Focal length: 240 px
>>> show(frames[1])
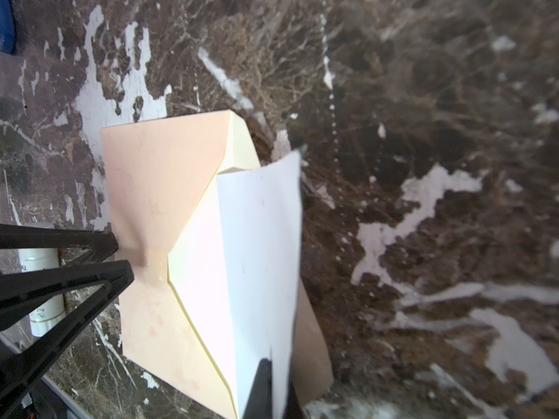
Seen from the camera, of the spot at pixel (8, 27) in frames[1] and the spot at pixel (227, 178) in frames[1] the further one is the spot at pixel (8, 27) in frames[1].
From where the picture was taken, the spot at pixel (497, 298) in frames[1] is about 3.0 inches away.
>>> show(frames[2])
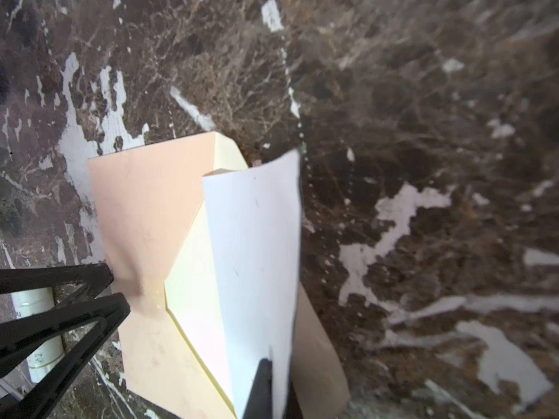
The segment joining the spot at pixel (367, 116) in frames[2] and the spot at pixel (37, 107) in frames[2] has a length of 9.4 inches.
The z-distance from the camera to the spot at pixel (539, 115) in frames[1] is 2.6 inches.
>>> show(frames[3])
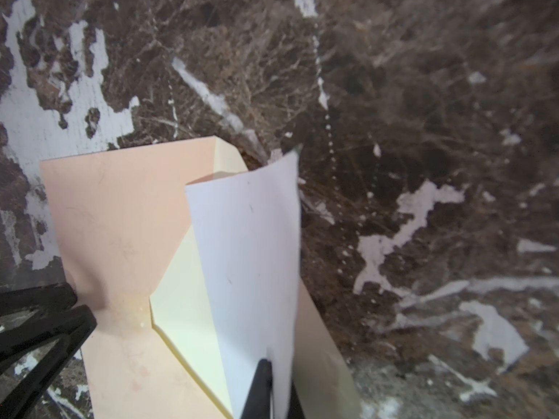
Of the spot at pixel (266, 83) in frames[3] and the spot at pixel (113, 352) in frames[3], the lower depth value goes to the spot at pixel (266, 83) in frames[3].
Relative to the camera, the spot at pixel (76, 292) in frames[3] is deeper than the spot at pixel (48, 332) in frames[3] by 1.4 inches.
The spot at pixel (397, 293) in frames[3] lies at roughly 3.8 inches from the camera.
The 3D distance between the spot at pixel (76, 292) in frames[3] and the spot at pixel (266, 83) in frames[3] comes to 6.2 inches.
